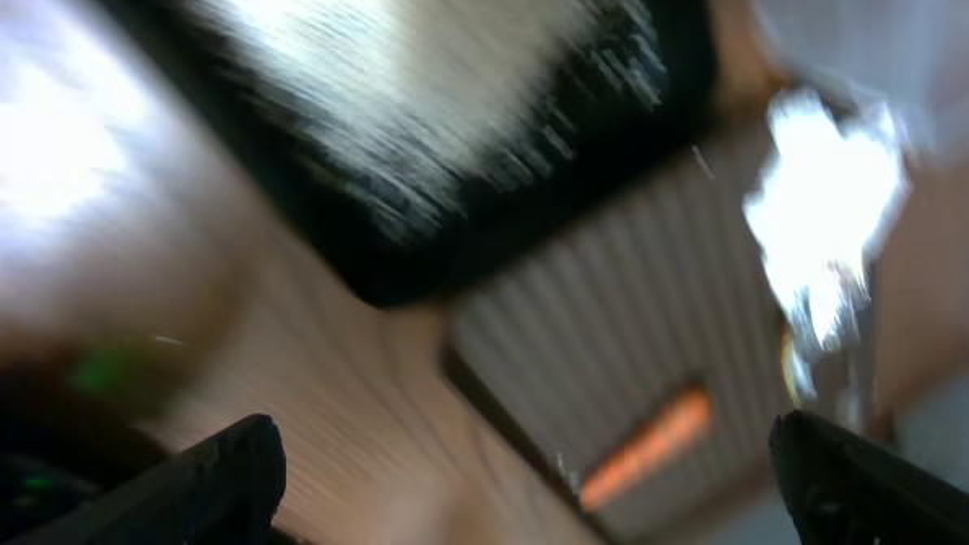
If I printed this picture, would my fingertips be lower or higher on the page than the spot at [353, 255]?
In the picture, the fingertips appear lower than the spot at [353, 255].
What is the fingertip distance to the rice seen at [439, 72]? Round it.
Distance from the claw tips to the rice seen at [439, 72] is estimated at 17 centimetres.
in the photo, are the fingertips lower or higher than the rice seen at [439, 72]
In the photo, the fingertips appear lower than the rice seen at [439, 72].
